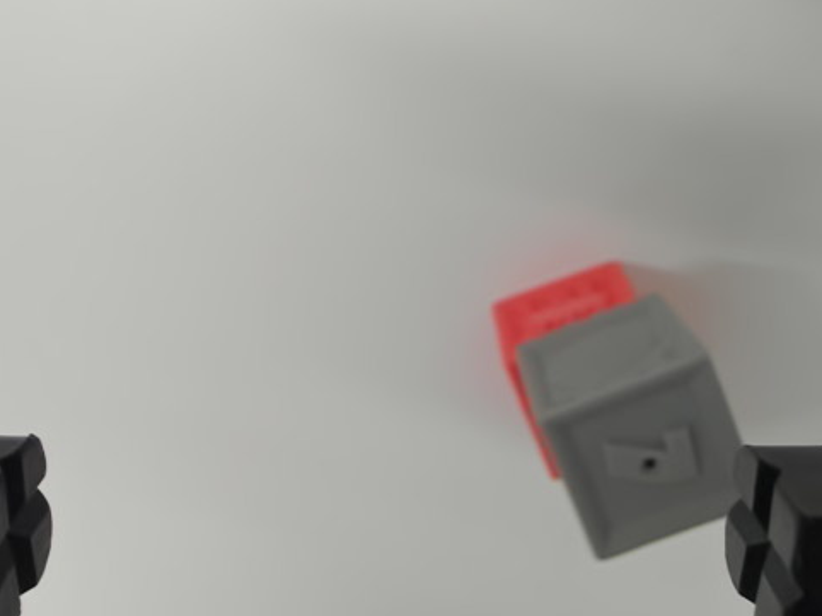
In pixel coordinates where y counts downward from the top row, which of the grey cube at (628,422) or the red cube at (555,311) has the larger y value?
The grey cube.
In pixel coordinates with the origin at the top-left and y increasing downward, which has the larger y value: the red cube at (555,311) or the grey cube at (628,422)?
The grey cube.
Splitting the image down the middle, would the right piece hold less or more of the red cube at (555,311) than the left piece?
More.
